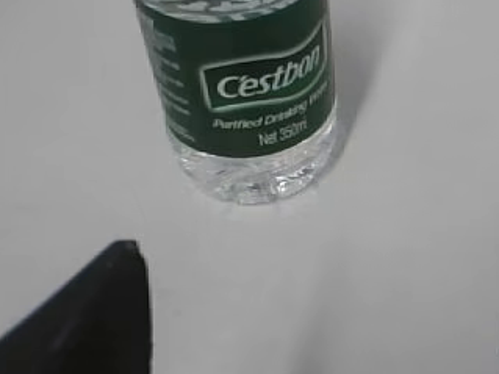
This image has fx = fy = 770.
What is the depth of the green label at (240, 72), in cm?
24.2
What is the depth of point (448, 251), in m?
0.249
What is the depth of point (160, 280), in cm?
24.8
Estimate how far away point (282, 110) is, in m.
0.239
